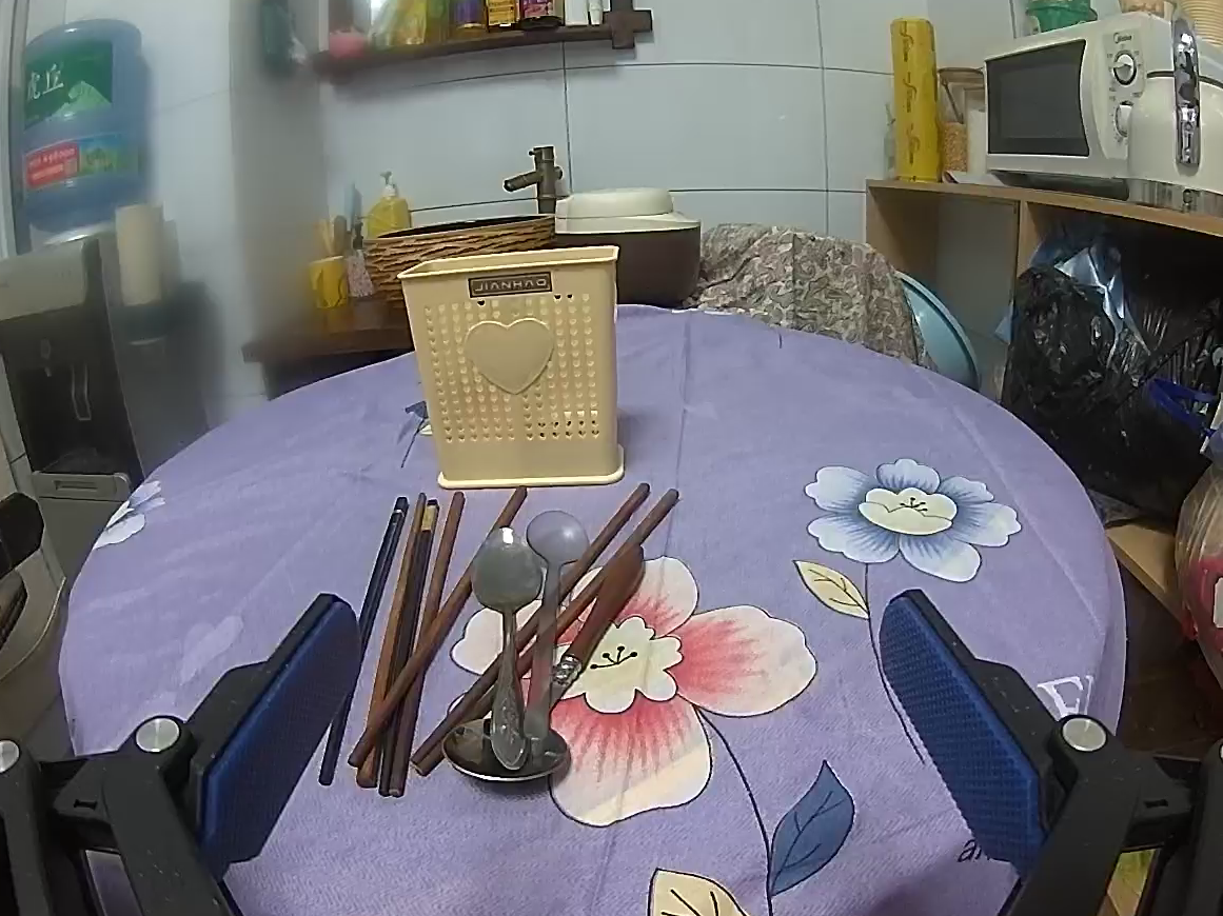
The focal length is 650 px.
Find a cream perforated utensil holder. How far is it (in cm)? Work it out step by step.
Position in the image: (510, 376)
Edge pixels: (419, 370), (615, 364)
Apparent size = √((615 − 419)² + (370 − 364)²) = 196 px
True size ≈ 12.9 cm
Distance = focal length × true size / apparent size = 650 × 12.9 / 196 = 42.8 cm
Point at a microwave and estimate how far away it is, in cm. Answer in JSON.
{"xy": [1081, 102], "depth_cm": 67.9}
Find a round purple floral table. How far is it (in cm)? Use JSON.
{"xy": [827, 870], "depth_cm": 16.4}
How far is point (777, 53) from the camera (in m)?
1.272
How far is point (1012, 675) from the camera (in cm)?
7.6
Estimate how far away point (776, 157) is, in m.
1.357
